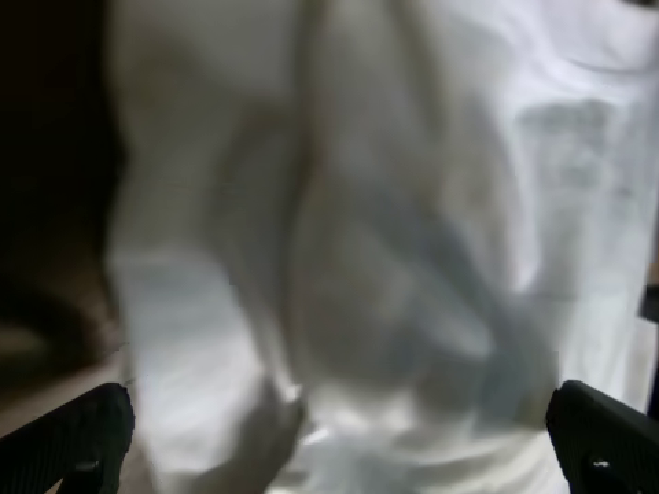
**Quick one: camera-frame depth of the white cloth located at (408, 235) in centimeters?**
Looks like 14 centimetres.

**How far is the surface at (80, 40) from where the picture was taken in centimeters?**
Around 9 centimetres.

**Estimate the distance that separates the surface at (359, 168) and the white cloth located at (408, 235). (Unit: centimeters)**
About 3 centimetres, straight-line.

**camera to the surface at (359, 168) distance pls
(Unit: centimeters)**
It's about 12 centimetres away.

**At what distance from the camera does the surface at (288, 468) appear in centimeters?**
The surface at (288, 468) sits about 14 centimetres away.

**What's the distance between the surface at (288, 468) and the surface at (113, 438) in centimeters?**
7 centimetres

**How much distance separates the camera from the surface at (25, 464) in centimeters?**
I'd estimate 7 centimetres.

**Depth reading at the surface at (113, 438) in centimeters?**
It's about 9 centimetres away.

